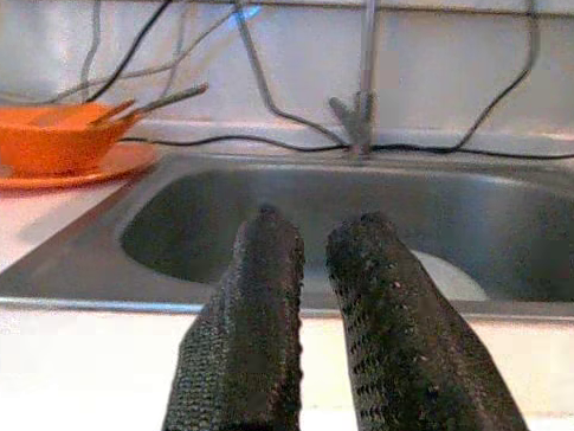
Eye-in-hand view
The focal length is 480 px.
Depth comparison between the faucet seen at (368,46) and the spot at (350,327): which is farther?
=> the faucet seen at (368,46)
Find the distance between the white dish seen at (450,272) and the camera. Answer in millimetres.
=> approximately 574 mm
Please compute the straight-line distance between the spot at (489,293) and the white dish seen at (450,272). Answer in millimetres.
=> approximately 64 mm
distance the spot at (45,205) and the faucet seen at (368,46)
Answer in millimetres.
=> approximately 411 mm
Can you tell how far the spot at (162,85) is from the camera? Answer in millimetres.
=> approximately 641 mm
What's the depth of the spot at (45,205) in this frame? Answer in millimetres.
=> approximately 412 mm
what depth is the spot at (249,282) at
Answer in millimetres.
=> approximately 74 mm
